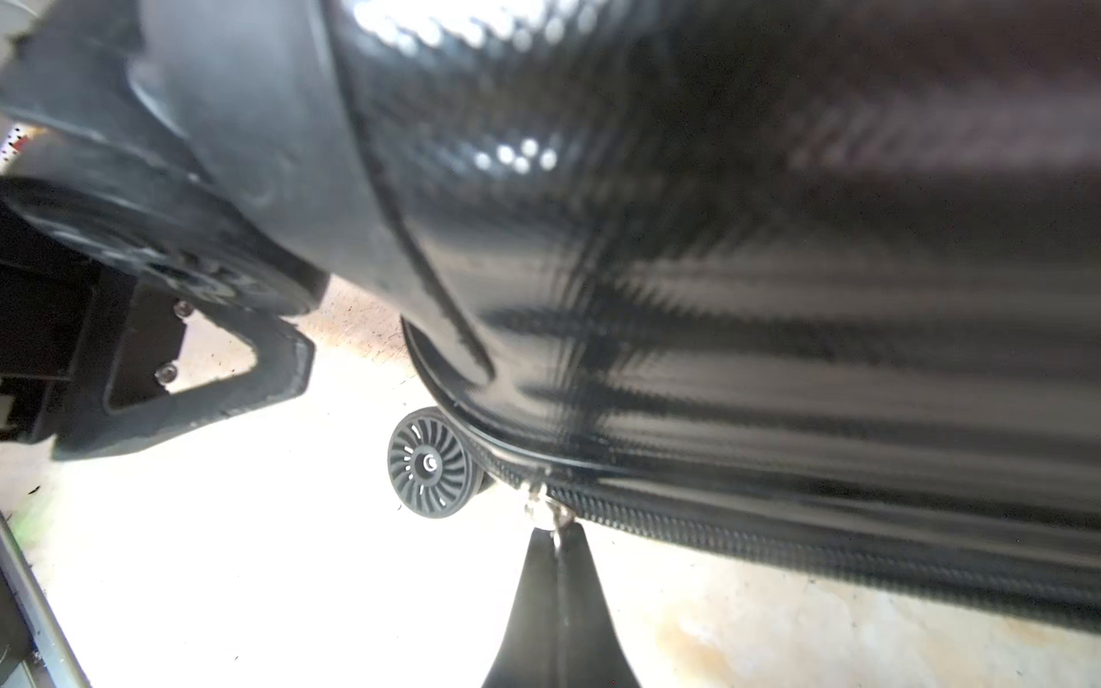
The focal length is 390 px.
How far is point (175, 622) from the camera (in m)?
0.232
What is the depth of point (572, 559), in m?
0.084
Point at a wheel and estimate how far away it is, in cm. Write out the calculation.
Pixel: (437, 476)
Opposite edges: (399, 423), (458, 509)
Apparent span = √((458 − 399)² + (509 − 423)²) = 104 px
True span ≈ 6.3 cm
Depth = focal length × true span ÷ apparent span = 390 × 6.3 ÷ 104 = 23.6 cm
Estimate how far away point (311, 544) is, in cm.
23.6
